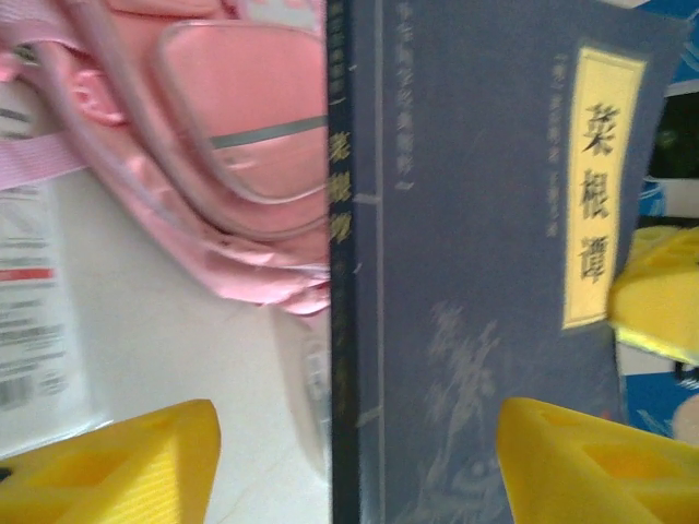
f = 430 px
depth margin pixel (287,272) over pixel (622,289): 0.185m
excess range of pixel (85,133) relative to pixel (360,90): 0.157m
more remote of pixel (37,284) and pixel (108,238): pixel (108,238)
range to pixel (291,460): 0.378m
